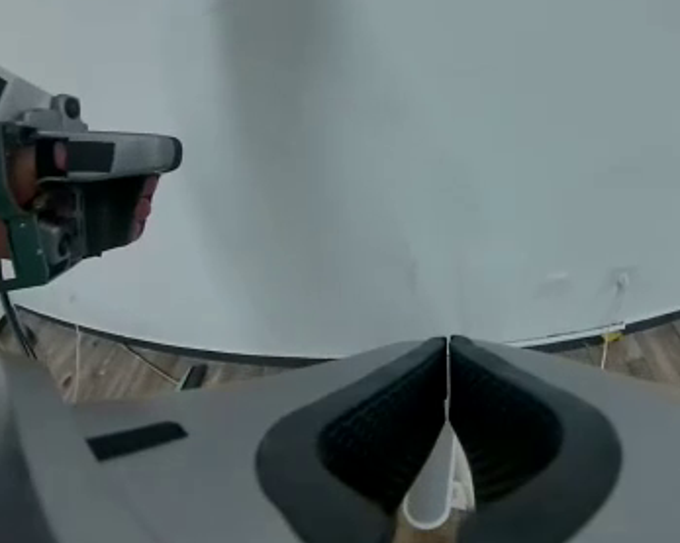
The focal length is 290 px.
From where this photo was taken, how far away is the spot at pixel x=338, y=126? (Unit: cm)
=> approximately 54.7cm
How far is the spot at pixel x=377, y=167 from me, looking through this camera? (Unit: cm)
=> approximately 58.5cm
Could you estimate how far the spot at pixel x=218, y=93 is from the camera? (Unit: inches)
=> approximately 22.3in
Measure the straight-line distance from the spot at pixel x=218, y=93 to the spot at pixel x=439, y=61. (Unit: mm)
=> approximately 456mm
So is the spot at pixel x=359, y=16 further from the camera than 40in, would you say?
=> no
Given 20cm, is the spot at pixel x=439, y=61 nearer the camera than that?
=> no
